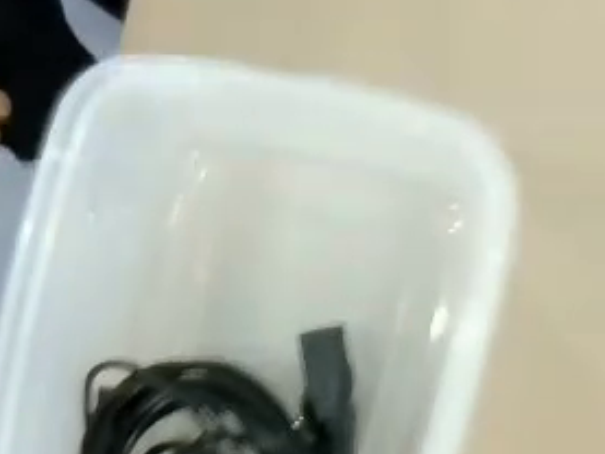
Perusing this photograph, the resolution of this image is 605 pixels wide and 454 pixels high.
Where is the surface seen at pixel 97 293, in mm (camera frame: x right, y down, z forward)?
(-106, 33, 399)

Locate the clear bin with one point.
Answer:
(481, 210)

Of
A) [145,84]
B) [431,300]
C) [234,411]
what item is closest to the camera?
[145,84]

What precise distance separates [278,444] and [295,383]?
6.1 centimetres

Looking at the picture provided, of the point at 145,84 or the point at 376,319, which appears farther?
the point at 376,319

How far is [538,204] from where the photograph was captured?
402 millimetres

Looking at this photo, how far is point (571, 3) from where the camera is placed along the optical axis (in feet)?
1.33

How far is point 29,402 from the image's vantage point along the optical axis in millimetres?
371

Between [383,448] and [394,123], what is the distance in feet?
0.60

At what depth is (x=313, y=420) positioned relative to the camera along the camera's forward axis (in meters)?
0.37

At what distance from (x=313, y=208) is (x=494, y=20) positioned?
0.472 ft

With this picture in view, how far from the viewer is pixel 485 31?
41.7 cm

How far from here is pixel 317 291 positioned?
0.42 metres

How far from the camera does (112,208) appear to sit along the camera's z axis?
1.290ft

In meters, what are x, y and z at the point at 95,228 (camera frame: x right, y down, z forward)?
(-0.103, 0.000, 0.384)

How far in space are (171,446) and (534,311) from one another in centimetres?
20.7

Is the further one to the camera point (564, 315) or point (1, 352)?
point (564, 315)

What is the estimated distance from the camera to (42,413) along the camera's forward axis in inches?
14.99
